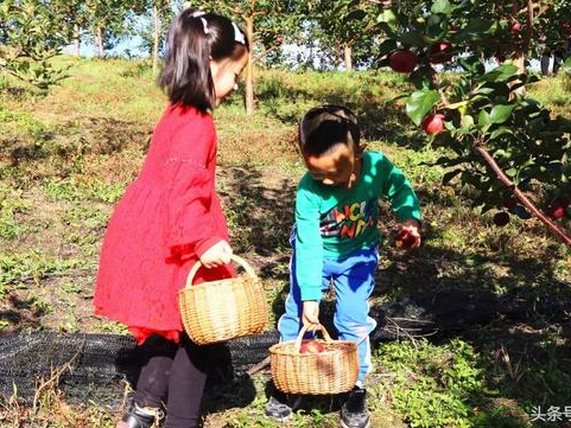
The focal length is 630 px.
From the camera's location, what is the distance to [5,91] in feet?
37.3

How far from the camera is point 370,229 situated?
281 centimetres

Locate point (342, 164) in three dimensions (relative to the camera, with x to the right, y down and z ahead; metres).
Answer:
(0.22, -0.20, 2.48)

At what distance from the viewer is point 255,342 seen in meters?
3.26

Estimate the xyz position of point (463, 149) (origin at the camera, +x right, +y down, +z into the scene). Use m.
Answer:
(0.56, -0.20, 1.97)

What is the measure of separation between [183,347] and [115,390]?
808mm

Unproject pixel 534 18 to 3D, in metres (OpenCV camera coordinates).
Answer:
(1.71, -1.34, 4.31)

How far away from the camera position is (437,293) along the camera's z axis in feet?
12.2

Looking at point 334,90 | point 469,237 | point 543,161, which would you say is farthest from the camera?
point 334,90

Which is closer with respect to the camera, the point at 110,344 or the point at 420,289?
the point at 110,344

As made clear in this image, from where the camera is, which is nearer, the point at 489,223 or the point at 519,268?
the point at 519,268

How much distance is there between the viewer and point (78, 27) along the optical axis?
642 cm

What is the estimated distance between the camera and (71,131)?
30.0 ft

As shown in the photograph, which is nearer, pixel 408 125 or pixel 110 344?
pixel 110 344

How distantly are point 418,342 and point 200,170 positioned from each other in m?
1.87

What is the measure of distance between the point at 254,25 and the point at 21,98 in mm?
4358

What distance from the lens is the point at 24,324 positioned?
3.60 metres

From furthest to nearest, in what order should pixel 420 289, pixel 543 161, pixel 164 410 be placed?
pixel 420 289 → pixel 164 410 → pixel 543 161

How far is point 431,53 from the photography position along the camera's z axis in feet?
5.61

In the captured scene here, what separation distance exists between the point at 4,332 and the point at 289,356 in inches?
76.0

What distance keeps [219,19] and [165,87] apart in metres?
0.30

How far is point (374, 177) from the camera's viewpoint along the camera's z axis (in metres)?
2.74

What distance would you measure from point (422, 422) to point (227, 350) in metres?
0.88
